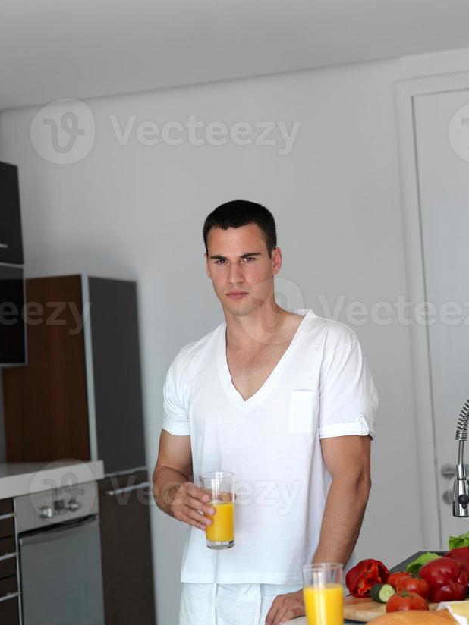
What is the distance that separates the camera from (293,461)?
2.23m

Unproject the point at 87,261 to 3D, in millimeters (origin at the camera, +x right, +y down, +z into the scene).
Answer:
(-640, -223, 4359)

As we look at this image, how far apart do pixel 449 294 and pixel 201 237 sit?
41.2 inches

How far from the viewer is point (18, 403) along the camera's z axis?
3.98 m

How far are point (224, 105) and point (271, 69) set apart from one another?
0.88 ft

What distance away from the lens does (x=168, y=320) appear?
422 centimetres

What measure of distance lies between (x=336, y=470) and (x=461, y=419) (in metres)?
0.29

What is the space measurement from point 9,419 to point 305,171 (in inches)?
61.0

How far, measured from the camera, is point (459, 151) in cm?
384

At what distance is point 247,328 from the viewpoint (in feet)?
7.69

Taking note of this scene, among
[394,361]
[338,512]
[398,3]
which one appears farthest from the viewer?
[394,361]

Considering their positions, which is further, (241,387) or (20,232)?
(20,232)

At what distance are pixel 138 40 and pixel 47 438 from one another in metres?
1.54

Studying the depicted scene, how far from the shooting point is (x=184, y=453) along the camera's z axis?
248cm

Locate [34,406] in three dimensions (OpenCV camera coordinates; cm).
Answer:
(-79, 37, 394)

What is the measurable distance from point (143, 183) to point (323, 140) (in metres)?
0.81

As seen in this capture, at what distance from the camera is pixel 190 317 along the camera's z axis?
13.7 feet

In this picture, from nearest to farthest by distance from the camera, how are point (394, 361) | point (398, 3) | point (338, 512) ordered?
point (338, 512)
point (398, 3)
point (394, 361)

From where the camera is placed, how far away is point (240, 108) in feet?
13.5

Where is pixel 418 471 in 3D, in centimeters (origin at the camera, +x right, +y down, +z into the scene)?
(71, 61, 384)

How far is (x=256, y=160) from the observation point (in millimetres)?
4084

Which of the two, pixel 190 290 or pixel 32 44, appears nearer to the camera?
pixel 32 44

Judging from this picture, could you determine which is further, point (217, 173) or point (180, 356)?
point (217, 173)
